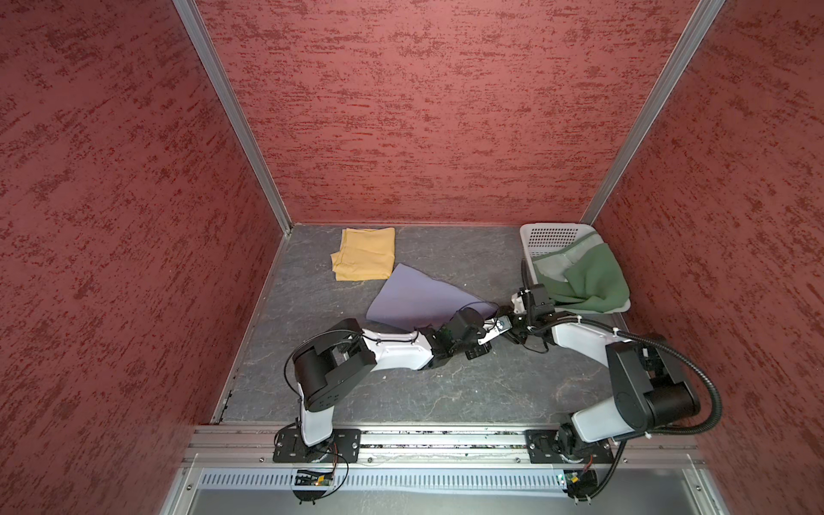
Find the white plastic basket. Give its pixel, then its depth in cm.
(536, 239), 114.4 cm
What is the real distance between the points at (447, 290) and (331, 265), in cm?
41.9
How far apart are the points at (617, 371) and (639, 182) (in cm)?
75.7
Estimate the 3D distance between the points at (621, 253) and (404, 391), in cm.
85.5
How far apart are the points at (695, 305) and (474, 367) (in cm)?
57.7
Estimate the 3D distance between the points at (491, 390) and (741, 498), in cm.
54.1
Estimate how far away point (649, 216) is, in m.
0.933
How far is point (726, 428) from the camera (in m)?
0.688
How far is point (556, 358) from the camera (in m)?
0.909
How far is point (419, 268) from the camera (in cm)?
111.1
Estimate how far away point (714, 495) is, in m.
0.707
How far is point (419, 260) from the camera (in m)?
1.143
